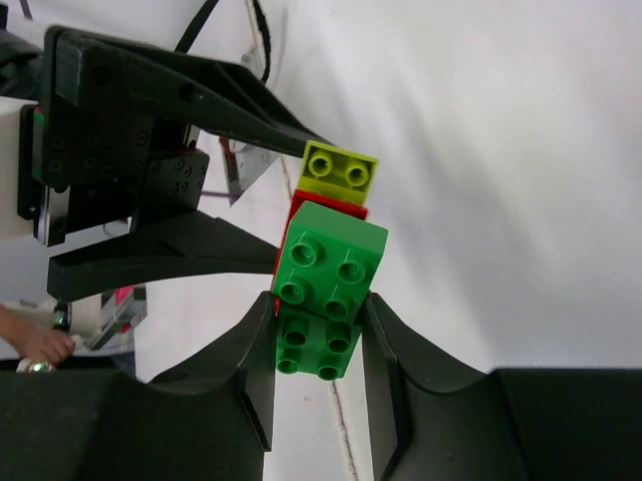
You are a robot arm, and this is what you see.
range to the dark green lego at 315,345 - 14.4 cm
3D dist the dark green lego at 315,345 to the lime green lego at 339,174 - 7.3 cm
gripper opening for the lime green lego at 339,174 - 2.1 cm
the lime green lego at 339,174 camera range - 17.2 cm
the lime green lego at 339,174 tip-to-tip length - 3.1 cm
